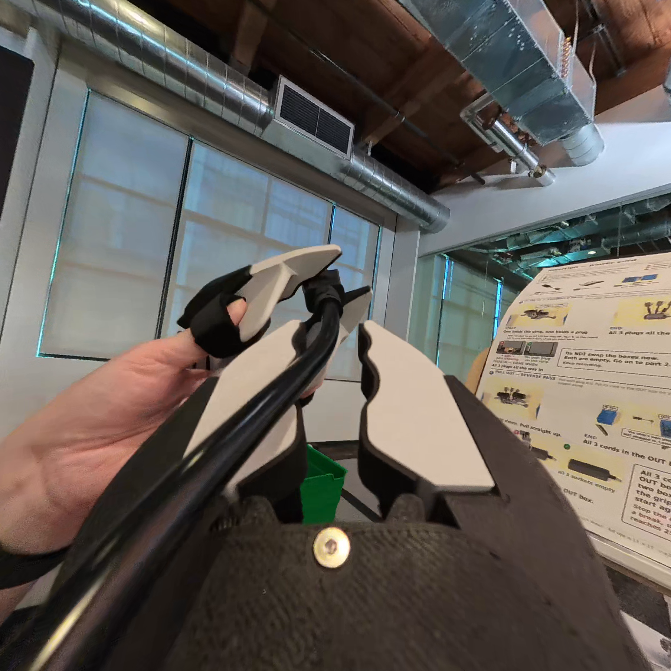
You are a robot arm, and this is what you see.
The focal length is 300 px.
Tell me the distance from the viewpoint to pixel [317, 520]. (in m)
It's about 0.46 m away.

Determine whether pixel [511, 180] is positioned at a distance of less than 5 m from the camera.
yes

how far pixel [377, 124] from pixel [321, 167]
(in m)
Best guess: 0.68 m.

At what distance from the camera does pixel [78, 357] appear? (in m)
That's 2.25 m.

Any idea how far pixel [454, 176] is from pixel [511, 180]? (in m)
approx 0.75 m

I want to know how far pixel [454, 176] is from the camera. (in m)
About 3.47 m.

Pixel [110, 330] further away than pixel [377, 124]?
no

